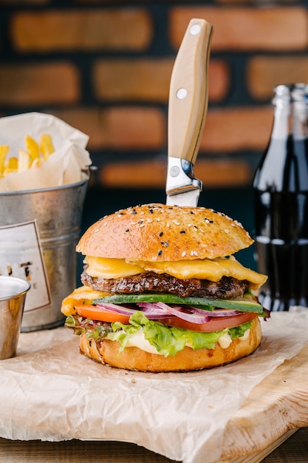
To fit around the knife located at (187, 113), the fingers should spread 2.5 cm.
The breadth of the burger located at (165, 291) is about 11.3 cm.
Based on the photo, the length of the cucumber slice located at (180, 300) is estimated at 10.2 cm.
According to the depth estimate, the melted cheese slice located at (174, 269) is 65.2 cm from the camera.
